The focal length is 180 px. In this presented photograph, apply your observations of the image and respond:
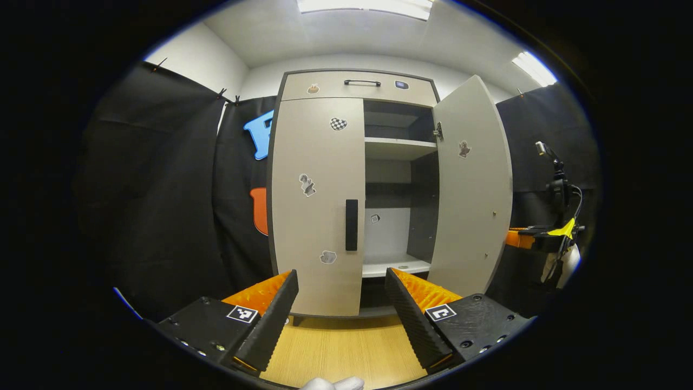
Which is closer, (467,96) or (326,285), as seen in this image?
(467,96)

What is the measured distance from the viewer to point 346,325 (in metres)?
0.545

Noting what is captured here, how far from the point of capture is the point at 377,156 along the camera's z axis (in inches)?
25.39

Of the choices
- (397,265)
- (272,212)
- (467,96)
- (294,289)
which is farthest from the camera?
(397,265)

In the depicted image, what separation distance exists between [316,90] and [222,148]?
30.94 inches

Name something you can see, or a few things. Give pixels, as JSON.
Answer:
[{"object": "wooden floor", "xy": [347, 346]}]

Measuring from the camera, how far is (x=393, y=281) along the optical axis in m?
0.121

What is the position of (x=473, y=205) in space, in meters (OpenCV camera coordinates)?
(0.278, 0.019, 0.300)

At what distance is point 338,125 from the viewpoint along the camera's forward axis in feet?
1.409

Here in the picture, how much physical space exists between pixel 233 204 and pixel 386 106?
3.160 feet

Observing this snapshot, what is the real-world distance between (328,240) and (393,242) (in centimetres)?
43.6

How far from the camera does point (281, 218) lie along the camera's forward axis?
0.429 meters

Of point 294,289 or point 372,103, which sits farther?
point 372,103

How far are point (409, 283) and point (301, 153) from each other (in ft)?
1.342

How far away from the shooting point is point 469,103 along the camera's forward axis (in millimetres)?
253

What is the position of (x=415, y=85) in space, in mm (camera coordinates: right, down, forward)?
(237, -429, 431)

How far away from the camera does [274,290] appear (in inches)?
3.92

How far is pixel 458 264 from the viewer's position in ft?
1.081
